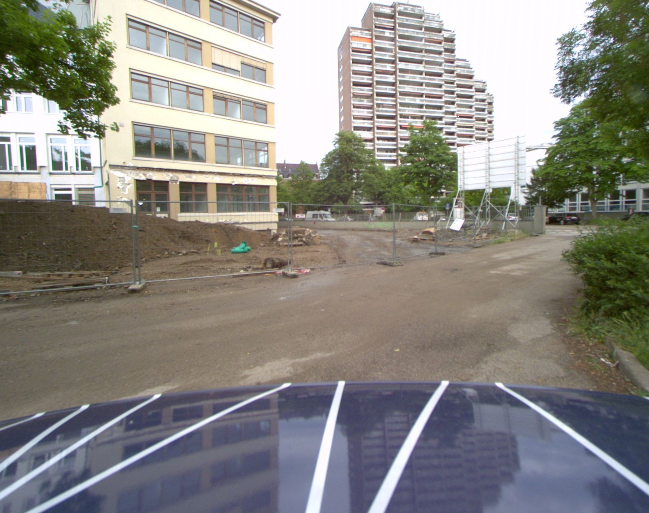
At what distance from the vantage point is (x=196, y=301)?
670 centimetres

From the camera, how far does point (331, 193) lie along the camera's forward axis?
128 feet

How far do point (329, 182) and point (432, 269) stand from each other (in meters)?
31.2

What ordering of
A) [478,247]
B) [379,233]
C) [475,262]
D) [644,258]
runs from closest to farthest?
1. [644,258]
2. [475,262]
3. [478,247]
4. [379,233]

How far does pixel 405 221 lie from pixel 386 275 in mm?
21848

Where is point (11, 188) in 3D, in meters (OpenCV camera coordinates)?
(-25.19, -5.58, 25.98)

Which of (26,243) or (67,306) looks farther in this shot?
(26,243)

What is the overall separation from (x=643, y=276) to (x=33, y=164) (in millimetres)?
43279

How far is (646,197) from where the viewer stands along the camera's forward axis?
3555 cm

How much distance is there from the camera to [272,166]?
96.7ft

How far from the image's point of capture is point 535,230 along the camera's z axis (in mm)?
20151

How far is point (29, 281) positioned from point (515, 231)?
2127cm

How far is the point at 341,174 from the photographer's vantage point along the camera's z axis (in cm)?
4064

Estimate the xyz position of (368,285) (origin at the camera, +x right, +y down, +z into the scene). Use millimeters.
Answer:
(1044, 646, 7162)

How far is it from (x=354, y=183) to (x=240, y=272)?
31.6 meters

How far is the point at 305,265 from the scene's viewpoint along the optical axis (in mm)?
11163

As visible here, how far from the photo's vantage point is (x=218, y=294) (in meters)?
7.28

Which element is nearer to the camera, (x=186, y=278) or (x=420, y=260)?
(x=186, y=278)

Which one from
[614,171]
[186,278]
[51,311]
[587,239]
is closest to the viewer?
[587,239]

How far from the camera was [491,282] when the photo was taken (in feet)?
22.9

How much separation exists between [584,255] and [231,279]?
7720 millimetres

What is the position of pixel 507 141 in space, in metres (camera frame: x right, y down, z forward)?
(13.12, -8.19, 20.49)
